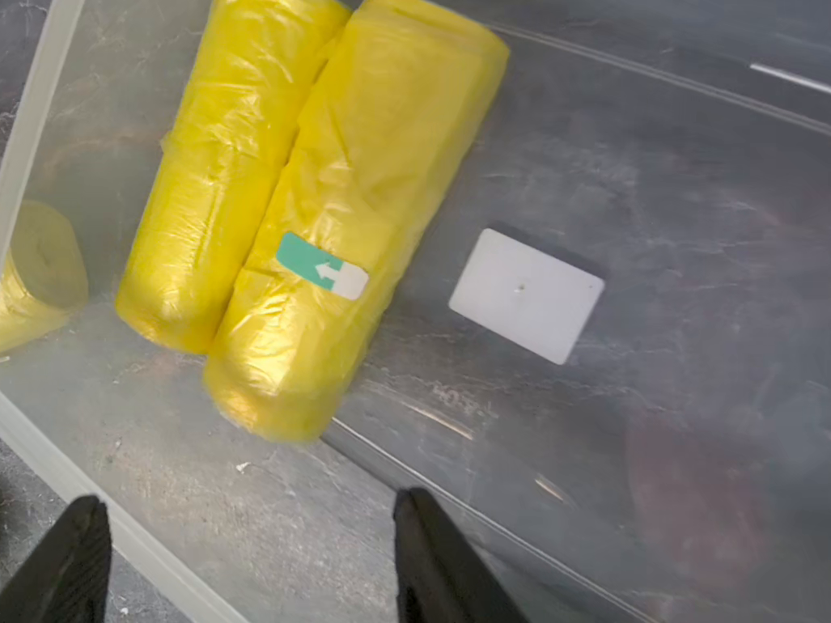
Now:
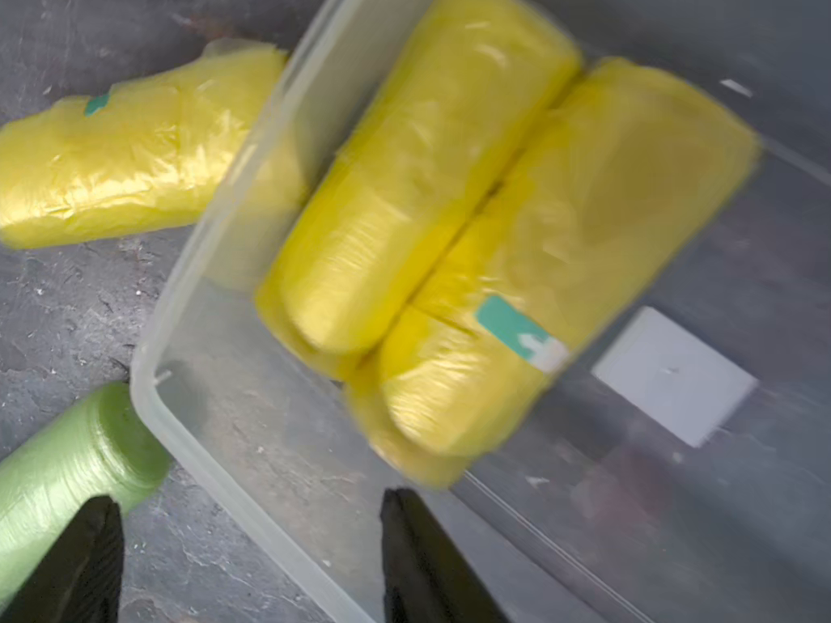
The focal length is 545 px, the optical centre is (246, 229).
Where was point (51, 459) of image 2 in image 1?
out of view
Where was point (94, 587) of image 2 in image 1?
on the gripper
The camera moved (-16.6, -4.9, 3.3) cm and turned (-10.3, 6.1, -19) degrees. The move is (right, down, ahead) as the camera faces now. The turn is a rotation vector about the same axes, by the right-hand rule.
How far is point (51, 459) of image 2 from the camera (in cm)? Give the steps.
Match in image 1: out of view, so can't triangulate
Depth ~ 23.3 cm
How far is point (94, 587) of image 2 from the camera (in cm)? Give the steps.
Match in image 1: it moves with the camera, so can't triangulate
Depth ~ 7.7 cm
